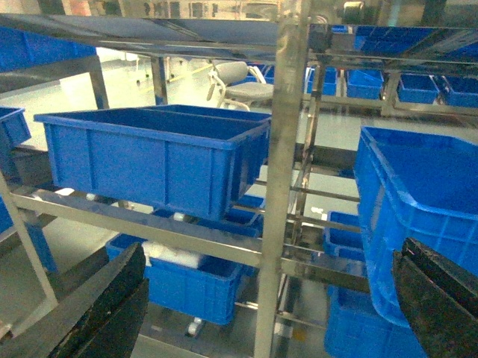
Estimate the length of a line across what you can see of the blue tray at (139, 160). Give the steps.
Real size ≈ 51.6 cm
Endpoints: (49, 151), (258, 172)
Size in the image = √((258 - 49)² + (172 - 151)²) = 210 px
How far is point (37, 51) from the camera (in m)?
0.984
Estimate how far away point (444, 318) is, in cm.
7.5
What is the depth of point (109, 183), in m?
0.681
